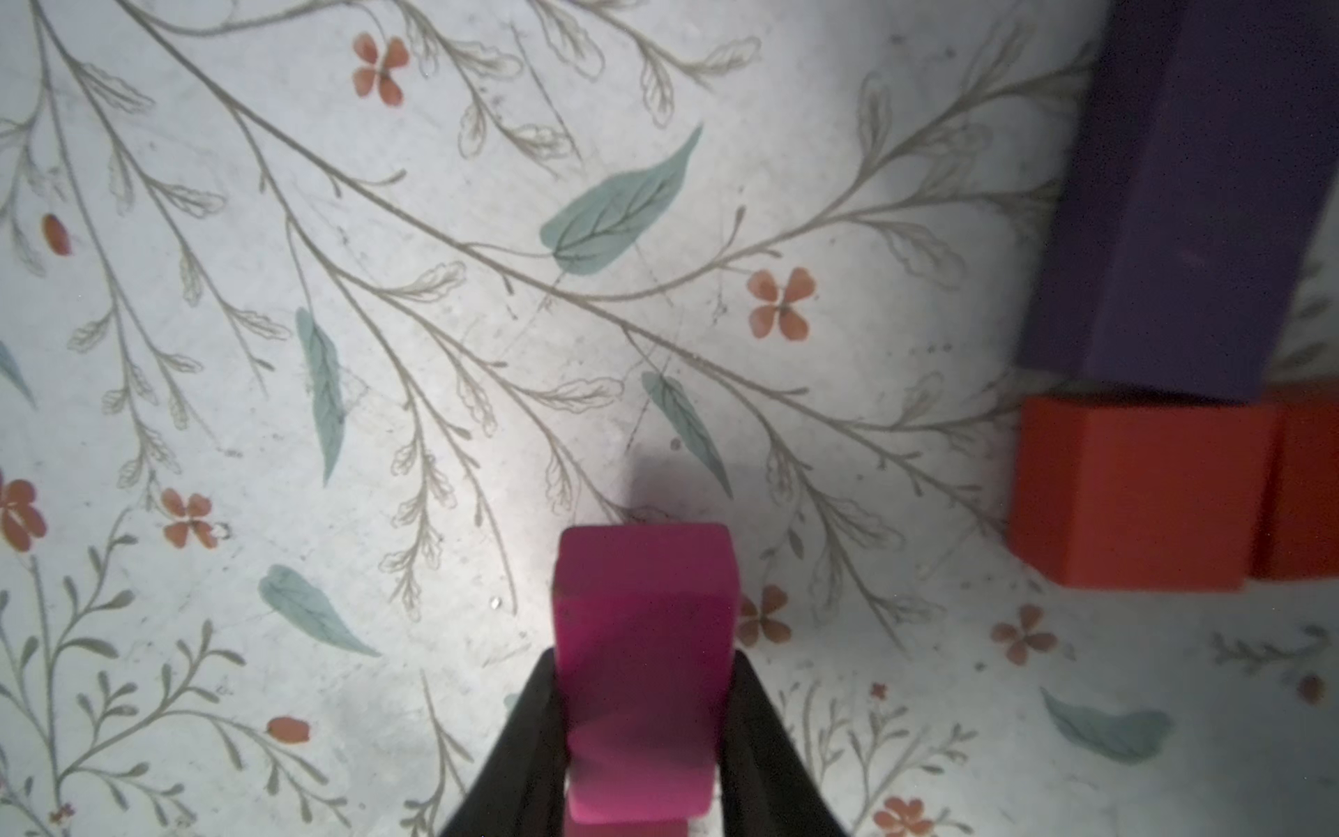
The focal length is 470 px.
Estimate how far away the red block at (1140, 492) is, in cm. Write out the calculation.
True size ≈ 3.0 cm
Edge pixels: (1135, 588), (1146, 398)
Size in pixels = √((1146 - 1135)² + (588 - 398)²) = 190 px
Distance from the camera = focal length × true size / size in pixels = 470 × 3.0 / 190 = 7.4 cm
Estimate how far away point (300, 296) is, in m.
0.096
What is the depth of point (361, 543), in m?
0.104
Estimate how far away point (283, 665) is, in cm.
11.2
